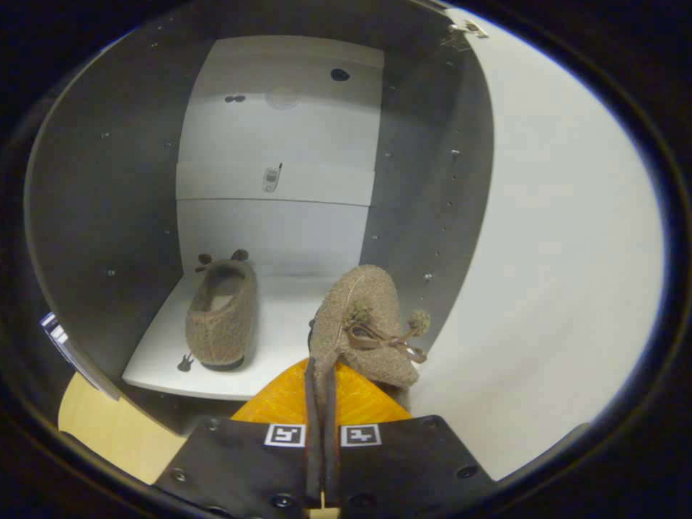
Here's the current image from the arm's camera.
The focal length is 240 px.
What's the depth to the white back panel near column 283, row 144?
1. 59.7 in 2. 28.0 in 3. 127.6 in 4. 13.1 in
4
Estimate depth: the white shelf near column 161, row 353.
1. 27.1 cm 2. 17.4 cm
2
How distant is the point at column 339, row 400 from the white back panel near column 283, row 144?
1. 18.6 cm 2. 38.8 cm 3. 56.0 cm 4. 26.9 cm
2
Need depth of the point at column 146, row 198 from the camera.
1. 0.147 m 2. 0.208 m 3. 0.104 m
2
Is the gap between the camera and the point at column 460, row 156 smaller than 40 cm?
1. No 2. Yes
2
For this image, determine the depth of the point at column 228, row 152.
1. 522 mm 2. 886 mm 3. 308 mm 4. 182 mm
3
